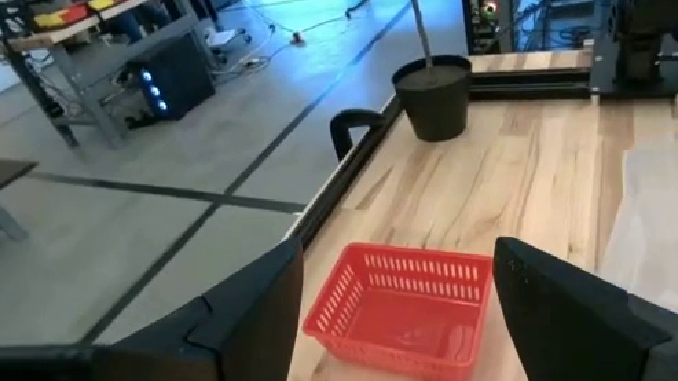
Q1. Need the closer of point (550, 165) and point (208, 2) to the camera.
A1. point (550, 165)

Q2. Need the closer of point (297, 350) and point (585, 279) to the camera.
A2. point (585, 279)

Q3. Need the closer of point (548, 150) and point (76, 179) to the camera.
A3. point (548, 150)

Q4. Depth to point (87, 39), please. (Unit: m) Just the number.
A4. 3.414

